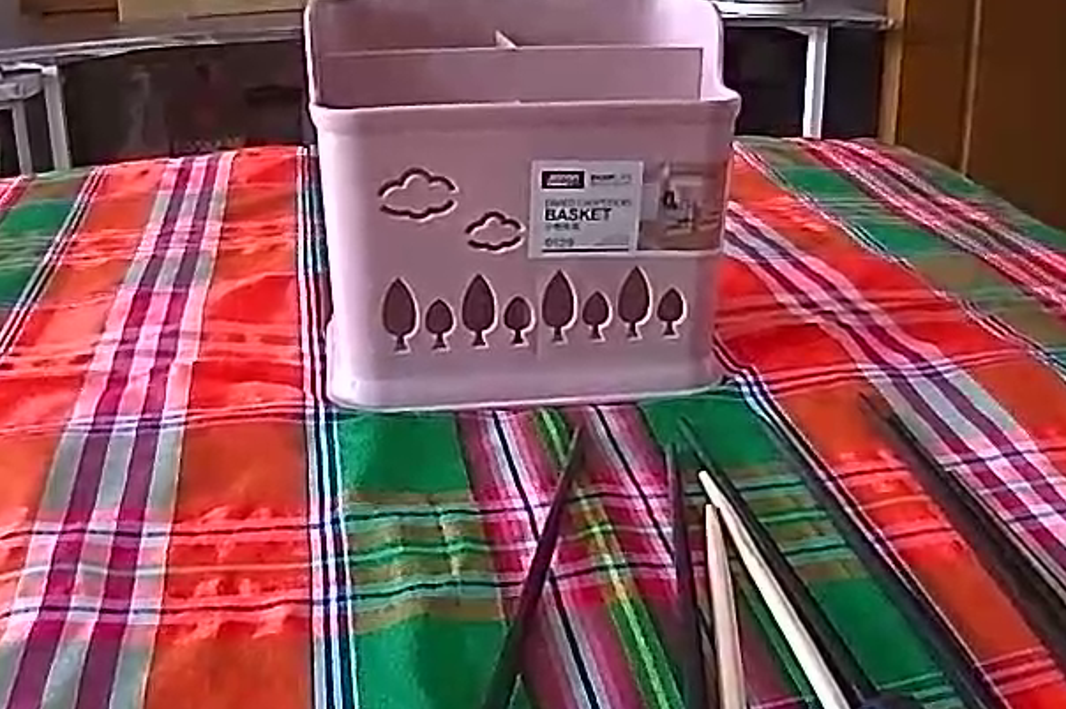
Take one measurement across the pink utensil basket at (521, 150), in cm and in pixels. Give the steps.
Actual size ≈ 13.9 cm
Edges: (324, 203), (726, 190)
Size in pixels = √((726 - 324)² + (203 - 190)²) = 402 px
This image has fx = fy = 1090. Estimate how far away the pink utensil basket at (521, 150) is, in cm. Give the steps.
Depth = focal length × actual size / size in pixels = 1090 × 13.9 / 402 = 37.7 cm
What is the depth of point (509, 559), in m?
0.306
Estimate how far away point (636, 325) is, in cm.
38.7
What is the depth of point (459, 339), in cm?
38.4
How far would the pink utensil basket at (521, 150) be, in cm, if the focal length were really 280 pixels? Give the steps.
Depth = focal length × actual size / size in pixels = 280 × 13.9 / 402 = 9.7 cm
